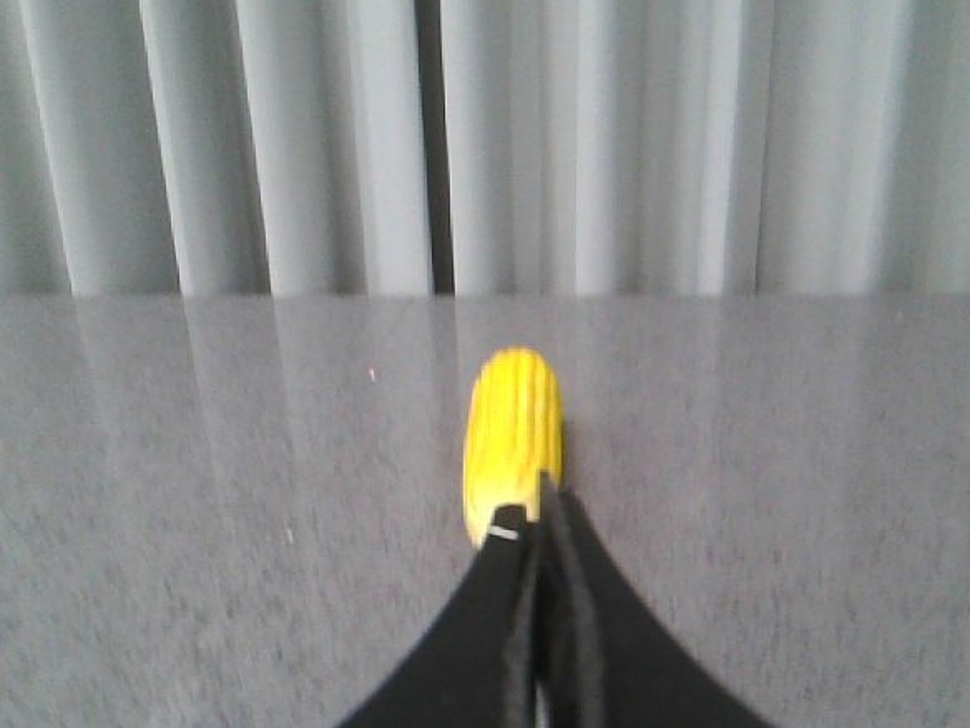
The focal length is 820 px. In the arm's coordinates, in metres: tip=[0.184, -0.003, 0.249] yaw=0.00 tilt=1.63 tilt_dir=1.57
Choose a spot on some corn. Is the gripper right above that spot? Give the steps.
Corn: pixel (510, 432)
Where the gripper would land: below the image
Gap right in the image ~ -0.017 m
Gap up in the image ~ 0.250 m
Image right, in the arm's axes = (cos(yaw), sin(yaw)) = (cos(0.00), sin(0.00)) = (1.000, 0.000)
Image up, in the arm's axes = (-sin(yaw), cos(yaw)) = (0.000, 1.000)
Move = gap right * image right + gap up * image up = -0.017 * (1.000, 0.000) + 0.250 * (0.000, 1.000) = (-0.017, 0.250) m
Goal = tip + move = (0.184, -0.003) + (-0.017, 0.250) = (0.167, 0.247) m
Length of the move = sqrt((-0.017)**2 + 0.250**2) = 0.251 m
Lined up (within 0.02 m)? 0.251 >= 0.02, so no
